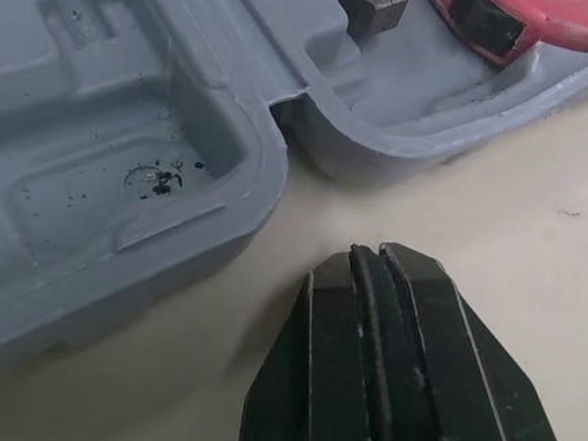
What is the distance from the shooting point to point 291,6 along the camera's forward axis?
95 mm

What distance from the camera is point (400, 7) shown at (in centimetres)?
10.6

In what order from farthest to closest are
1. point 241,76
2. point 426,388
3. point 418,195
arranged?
point 418,195
point 241,76
point 426,388

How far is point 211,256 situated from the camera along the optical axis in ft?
0.248

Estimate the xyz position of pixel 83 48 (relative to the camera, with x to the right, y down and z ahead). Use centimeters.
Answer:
(-3.5, -2.8, 9.0)

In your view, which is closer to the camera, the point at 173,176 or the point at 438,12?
the point at 173,176

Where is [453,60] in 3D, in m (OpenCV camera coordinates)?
(0.037, -0.037, 0.118)

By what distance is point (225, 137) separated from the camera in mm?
82

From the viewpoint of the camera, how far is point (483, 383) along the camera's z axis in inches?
2.38

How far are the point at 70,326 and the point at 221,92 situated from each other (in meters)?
0.039

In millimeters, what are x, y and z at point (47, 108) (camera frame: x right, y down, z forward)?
(-38, -17, 84)

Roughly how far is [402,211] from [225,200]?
0.046 meters

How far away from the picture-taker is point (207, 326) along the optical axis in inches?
3.73

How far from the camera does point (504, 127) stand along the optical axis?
9.1cm

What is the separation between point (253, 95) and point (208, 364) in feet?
0.150

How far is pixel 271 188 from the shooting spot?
0.249 ft

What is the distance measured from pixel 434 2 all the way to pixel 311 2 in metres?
0.040

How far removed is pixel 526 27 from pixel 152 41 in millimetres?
75

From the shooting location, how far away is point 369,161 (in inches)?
3.56

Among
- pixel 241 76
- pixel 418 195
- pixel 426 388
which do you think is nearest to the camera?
pixel 426 388

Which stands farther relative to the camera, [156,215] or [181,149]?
[181,149]

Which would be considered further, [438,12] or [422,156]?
[438,12]

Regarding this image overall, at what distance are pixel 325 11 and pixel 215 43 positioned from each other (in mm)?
23
